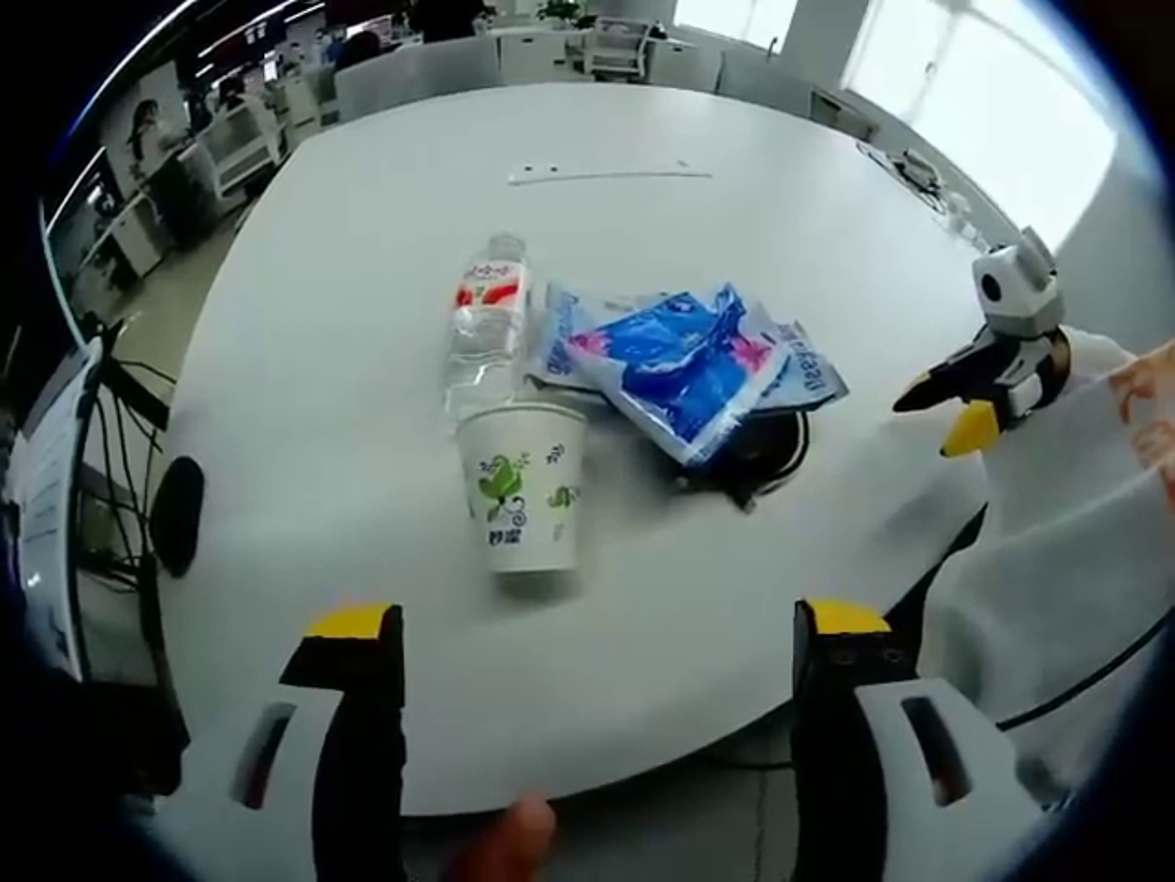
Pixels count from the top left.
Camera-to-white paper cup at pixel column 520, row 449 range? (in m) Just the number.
0.185
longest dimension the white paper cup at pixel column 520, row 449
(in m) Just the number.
0.081
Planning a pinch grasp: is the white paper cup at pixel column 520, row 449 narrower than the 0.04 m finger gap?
No.
